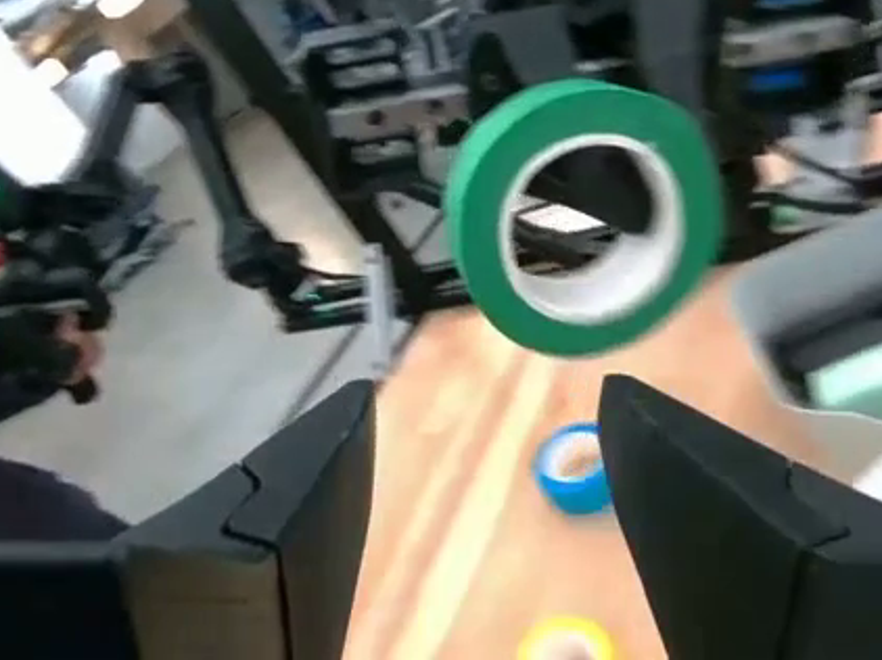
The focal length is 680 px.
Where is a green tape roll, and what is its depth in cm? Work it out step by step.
Location: (573, 314)
Endpoints: (453, 245), (718, 184)
Apparent span = √((718 − 453)² + (245 − 184)²) = 272 px
Real span ≈ 6.5 cm
Depth = focal length × real span ÷ apparent span = 680 × 6.5 ÷ 272 = 16.2 cm
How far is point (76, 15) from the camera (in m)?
3.89
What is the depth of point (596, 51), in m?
0.22
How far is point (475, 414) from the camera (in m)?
0.63
